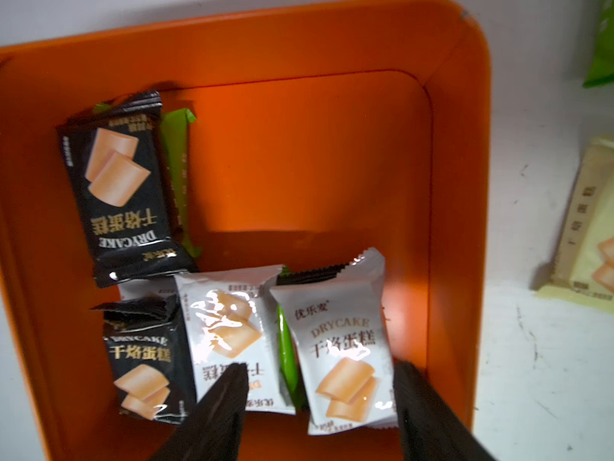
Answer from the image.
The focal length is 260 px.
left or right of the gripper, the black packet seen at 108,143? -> Left.
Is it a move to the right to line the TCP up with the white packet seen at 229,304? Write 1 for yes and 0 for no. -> 0
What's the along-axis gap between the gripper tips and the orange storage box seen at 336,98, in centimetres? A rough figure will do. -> 8 cm.
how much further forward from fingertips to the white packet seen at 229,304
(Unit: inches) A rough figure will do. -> 1 in.
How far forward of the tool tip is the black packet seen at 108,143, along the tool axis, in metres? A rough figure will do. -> 0.06 m.
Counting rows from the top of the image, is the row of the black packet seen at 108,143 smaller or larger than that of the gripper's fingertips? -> Smaller.
